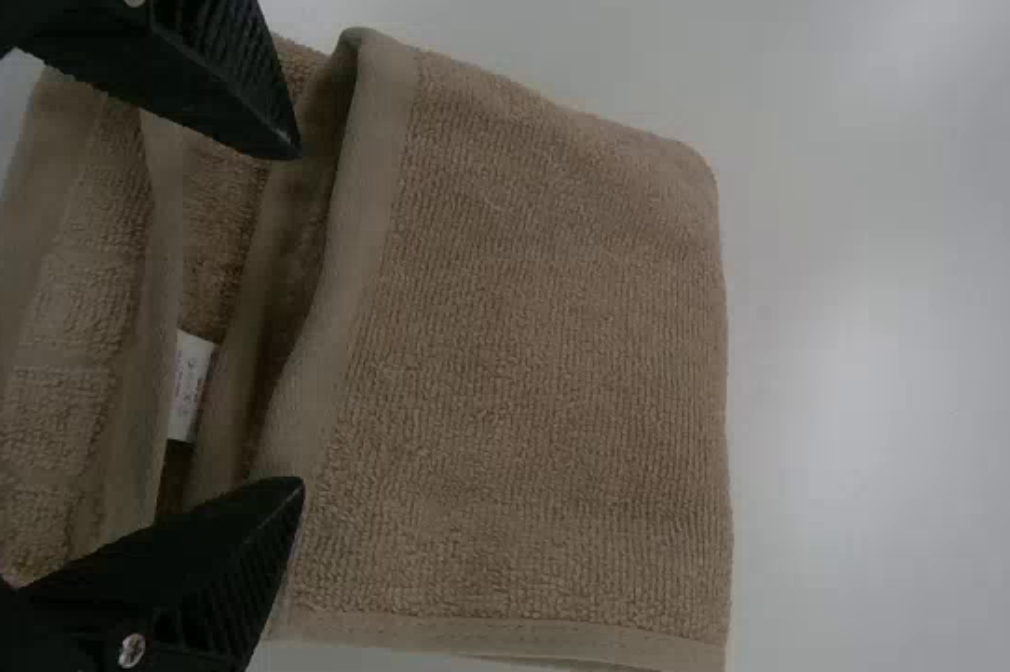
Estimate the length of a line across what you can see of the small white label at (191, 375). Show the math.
Real span ≈ 2.9 cm
Edge pixels: (184, 442), (196, 336)
Apparent span = √((196 − 184)² + (442 − 336)²) = 107 px
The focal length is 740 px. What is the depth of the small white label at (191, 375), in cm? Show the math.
Distance from the camera = focal length × real span / apparent span = 740 × 2.9 / 107 = 20.1 cm
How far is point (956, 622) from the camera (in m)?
0.30
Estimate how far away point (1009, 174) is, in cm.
44.1
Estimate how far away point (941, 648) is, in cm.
29.6
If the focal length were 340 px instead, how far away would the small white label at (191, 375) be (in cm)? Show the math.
Distance from the camera = focal length × real span / apparent span = 340 × 2.9 / 107 = 9.2 cm
